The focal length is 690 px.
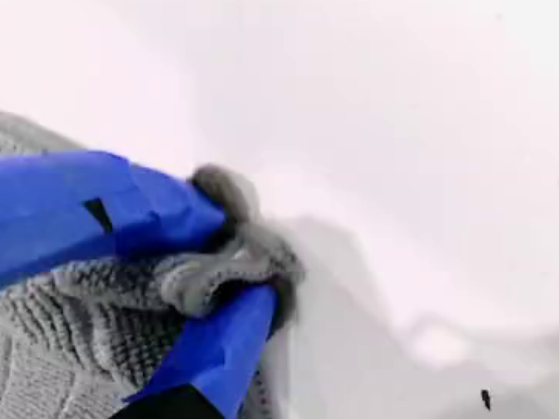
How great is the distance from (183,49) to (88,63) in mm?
25

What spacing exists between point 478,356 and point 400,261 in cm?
2.1

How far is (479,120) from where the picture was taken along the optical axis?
0.351 ft

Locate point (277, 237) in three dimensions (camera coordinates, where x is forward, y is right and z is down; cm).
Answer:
(13.3, 0.0, 0.5)

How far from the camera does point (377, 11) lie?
0.111 metres

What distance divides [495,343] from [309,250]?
0.123ft

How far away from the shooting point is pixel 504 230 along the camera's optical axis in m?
0.110

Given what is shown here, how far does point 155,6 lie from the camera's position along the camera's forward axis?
0.134m

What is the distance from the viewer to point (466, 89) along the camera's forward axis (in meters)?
0.107

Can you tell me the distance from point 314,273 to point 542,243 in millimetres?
43

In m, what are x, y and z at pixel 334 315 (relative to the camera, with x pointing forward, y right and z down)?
(0.133, 0.010, 0.020)

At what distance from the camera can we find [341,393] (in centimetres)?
13.7

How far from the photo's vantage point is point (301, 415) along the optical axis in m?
0.145

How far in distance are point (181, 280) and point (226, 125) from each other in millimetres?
32

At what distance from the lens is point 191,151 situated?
138 mm

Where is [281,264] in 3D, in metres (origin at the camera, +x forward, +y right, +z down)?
(0.133, 0.000, 0.011)

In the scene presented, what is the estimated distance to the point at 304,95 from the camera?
122 millimetres
